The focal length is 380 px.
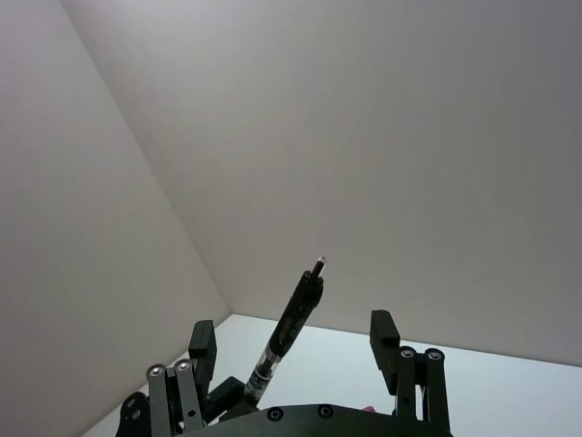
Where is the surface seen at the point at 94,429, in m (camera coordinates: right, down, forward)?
(-0.400, 0.429, 0.763)

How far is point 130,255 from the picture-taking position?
2.756 ft

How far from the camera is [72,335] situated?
752 millimetres

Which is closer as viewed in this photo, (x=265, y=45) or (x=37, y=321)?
(x=265, y=45)

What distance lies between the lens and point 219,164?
720 millimetres

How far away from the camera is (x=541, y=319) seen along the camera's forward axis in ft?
1.60

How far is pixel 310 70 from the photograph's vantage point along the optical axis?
507mm

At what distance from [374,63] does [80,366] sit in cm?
78.0

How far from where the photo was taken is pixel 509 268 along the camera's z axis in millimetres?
486

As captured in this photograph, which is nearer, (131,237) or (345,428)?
(345,428)

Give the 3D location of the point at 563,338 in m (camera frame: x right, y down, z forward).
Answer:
(0.347, 0.153, 0.483)

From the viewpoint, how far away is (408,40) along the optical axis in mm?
418

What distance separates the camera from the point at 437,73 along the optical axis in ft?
1.37

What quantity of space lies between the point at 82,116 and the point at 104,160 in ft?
0.32

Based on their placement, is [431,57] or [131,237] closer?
[431,57]

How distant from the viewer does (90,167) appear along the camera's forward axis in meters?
0.78

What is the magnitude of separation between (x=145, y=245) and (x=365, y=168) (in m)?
0.56

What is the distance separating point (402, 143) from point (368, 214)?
0.13 m

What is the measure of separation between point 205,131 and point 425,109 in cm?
40.5

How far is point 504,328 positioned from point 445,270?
4.37 inches

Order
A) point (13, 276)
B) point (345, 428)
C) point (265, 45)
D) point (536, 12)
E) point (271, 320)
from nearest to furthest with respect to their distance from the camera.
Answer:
point (345, 428)
point (536, 12)
point (265, 45)
point (13, 276)
point (271, 320)

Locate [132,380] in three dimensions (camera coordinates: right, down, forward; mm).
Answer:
(-352, 360, 837)

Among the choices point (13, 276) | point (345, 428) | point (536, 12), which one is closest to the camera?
point (345, 428)
